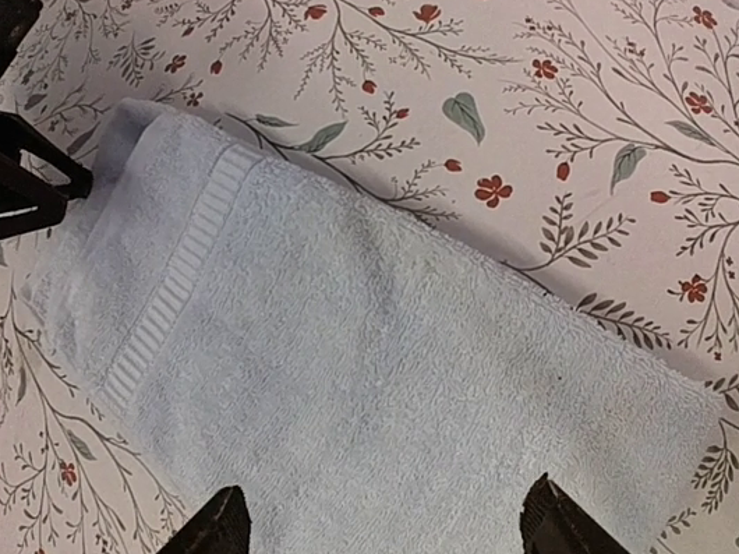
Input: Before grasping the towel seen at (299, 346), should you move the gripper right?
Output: No
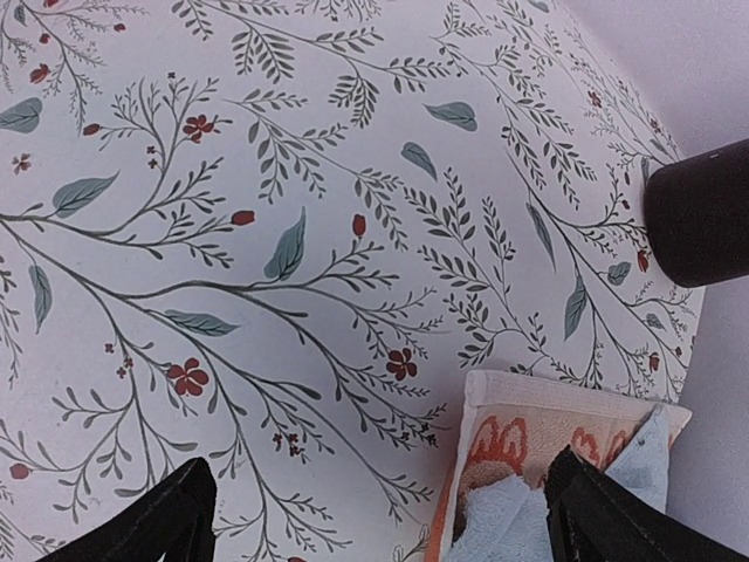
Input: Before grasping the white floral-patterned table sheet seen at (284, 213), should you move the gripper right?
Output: No
